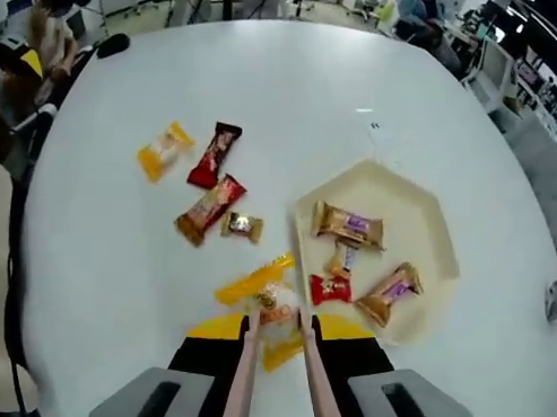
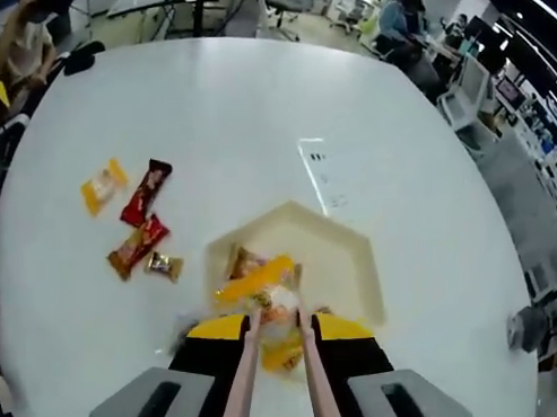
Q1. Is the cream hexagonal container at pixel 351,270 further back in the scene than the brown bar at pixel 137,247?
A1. yep

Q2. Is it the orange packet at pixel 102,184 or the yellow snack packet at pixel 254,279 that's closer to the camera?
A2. the yellow snack packet

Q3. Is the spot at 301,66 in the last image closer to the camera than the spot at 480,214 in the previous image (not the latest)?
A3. nope

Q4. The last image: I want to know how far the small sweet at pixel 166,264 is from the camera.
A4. 0.244 m

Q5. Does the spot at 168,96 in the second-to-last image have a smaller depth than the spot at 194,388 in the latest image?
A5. nope

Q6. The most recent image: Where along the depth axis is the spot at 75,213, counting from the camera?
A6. 0.240 m

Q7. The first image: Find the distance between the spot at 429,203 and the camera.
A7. 0.269 m

